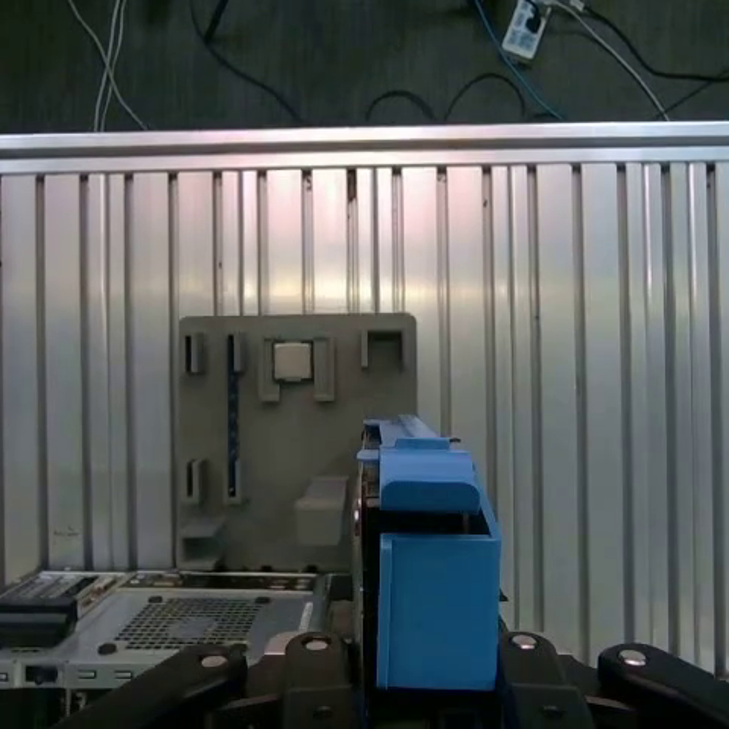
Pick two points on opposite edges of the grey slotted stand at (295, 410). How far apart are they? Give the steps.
Real span ≈ 22.2 cm
Opposite edges: (295, 315), (295, 570)
Apparent span = 570 - 315 = 255 px
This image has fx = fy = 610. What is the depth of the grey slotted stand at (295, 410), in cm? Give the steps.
Distance from the camera = focal length * real span / apparent span = 610 * 22.2 / 255 = 53.1 cm
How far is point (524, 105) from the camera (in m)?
1.379
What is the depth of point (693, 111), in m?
1.378
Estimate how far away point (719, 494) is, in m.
0.529
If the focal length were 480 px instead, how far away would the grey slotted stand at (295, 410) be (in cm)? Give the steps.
Distance from the camera = focal length * real span / apparent span = 480 * 22.2 / 255 = 41.8 cm
